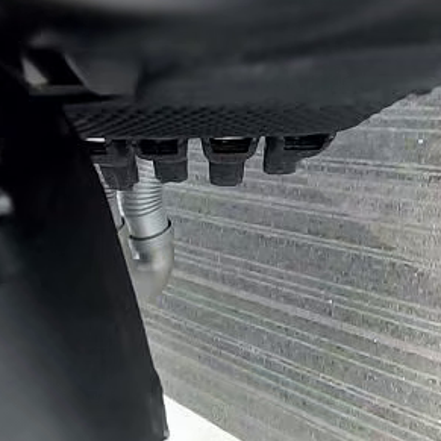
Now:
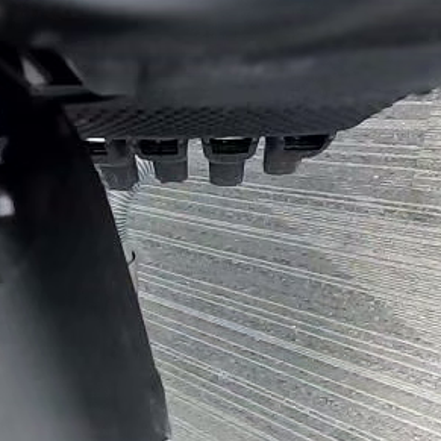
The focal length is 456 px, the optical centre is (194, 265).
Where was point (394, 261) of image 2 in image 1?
[440, 230]
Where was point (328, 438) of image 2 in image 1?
[366, 415]
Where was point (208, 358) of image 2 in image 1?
[240, 334]
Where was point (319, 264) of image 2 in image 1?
[357, 236]
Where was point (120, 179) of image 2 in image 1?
on the gripper
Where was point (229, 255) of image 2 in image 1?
[262, 229]
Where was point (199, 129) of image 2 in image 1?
on the gripper
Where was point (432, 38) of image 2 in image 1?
on the gripper
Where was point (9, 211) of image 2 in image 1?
on the gripper
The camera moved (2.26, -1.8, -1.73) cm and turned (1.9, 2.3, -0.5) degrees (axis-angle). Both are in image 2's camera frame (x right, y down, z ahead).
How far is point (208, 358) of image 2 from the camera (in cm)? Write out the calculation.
Same point in image 1: (240, 334)
Lens distortion: small
Without the rotation = (240, 334) rotated by (-1.9, -2.3, 0.5) degrees = (221, 350)
Parallax in x = 221 - 208 = 13 px
Pixels from centre = 221 - 194 = 27 px
Depth = (focal length * move right - pixels from centre * move ahead) / parallax = (456 * 2.26 - 27 * (-1.73)) / 13 = (1030.56 - (-46.71)) / 13 = 1077.27 / 13 = 82.9 cm
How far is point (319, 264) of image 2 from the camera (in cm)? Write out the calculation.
Same point in image 1: (357, 236)
Lens distortion: small
Without the rotation = (357, 236) rotated by (-1.9, -2.3, 0.5) degrees = (337, 253)
Parallax in x = 337 - 319 = 18 px
Pixels from centre = 337 - 194 = 143 px
Depth = (focal length * move right - pixels from centre * move ahead) / parallax = (456 * 2.26 - 143 * (-1.73)) / 18 = (1030.56 - (-247.39)) / 18 = 1277.95 / 18 = 71.0 cm
